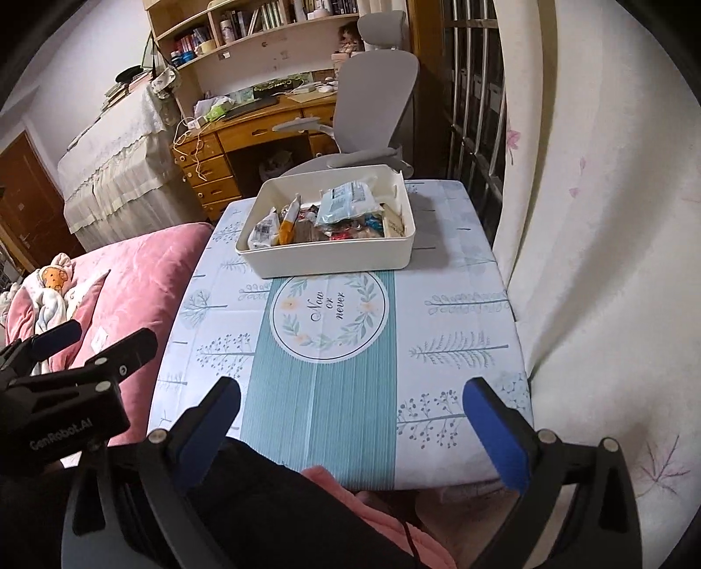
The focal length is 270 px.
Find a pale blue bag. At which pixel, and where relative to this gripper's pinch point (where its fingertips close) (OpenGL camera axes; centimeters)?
(345, 201), offset (-1.2, 23.5, -38.3)

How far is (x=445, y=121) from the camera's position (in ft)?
2.683

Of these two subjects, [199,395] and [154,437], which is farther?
[199,395]

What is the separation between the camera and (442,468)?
294mm

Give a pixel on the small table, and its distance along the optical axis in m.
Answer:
(461, 314), 0.416 m

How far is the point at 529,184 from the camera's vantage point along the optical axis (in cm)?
26.1

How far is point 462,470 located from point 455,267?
1.143 ft

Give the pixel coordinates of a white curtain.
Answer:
(591, 219)

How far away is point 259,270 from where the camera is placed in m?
0.487

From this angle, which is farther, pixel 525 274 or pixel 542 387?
pixel 525 274

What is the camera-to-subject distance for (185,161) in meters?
1.228

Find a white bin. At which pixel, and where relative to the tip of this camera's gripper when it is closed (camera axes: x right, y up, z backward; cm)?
[334,260], offset (-3.0, 10.5, -32.8)

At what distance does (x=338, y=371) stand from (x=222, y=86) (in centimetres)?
199.9

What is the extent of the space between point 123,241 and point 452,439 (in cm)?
151.5

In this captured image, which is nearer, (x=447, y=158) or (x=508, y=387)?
(x=508, y=387)

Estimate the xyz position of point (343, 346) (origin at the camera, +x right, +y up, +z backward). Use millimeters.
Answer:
(-12, -73, -416)

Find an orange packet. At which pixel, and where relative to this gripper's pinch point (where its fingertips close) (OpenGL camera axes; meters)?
(286, 230), offset (-0.117, 0.161, -0.331)

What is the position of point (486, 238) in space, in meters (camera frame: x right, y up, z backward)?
(0.286, 0.130, -0.502)

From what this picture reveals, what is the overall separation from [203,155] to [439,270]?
1.488 m

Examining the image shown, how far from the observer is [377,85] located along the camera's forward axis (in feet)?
2.456

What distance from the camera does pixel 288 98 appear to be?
3.751 feet

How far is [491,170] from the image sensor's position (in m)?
0.523
